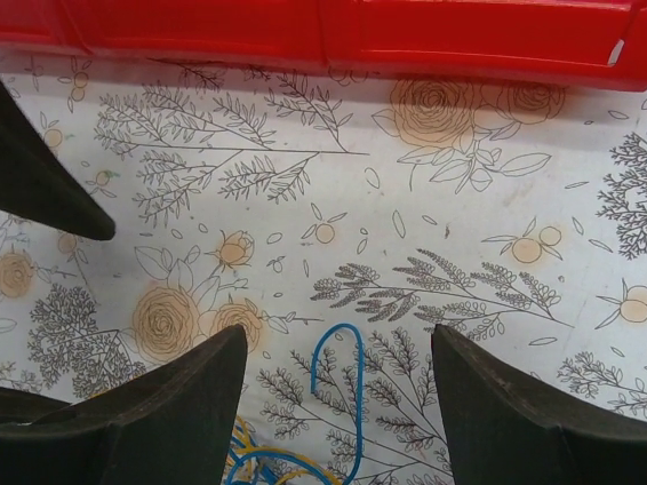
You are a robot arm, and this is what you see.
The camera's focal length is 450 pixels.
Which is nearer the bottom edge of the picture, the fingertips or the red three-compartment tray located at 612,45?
the fingertips
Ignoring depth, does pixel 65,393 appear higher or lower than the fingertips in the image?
lower
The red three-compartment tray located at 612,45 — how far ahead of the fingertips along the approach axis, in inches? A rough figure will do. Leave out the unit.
3
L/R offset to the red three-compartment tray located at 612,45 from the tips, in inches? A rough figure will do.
4 to the right
